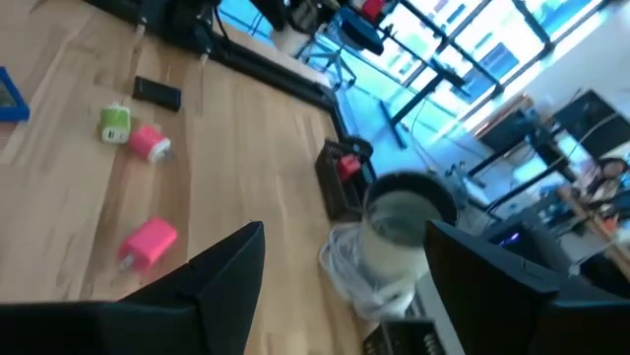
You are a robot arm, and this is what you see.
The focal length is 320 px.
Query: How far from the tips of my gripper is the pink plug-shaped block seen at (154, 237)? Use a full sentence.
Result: Distance from the claw tips to the pink plug-shaped block seen at (154, 237) is estimated at 25.8 cm.
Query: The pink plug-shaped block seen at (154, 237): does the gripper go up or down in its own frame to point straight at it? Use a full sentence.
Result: In the gripper's frame, pointing straight at the pink plug-shaped block seen at (154, 237) requires the gripper to move down.
